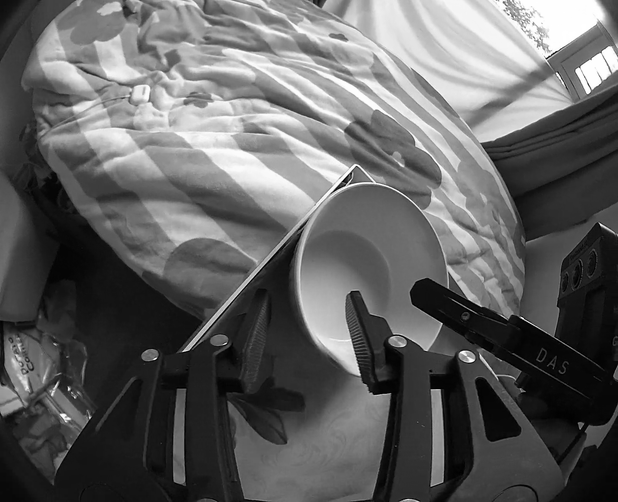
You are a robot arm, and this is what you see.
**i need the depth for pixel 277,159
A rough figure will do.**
About 38 cm

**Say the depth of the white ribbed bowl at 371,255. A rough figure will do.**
About 17 cm

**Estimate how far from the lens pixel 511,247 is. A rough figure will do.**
About 67 cm

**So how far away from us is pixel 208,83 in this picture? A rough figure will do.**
About 38 cm

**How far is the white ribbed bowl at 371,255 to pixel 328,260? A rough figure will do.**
About 3 cm

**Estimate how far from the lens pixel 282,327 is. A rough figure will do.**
About 14 cm

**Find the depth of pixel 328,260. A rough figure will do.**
About 16 cm

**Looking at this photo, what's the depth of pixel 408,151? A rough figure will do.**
About 51 cm

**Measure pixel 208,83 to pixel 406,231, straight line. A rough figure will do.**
About 47 cm

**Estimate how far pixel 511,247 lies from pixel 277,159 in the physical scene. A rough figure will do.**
About 89 cm

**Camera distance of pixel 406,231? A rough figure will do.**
About 15 cm

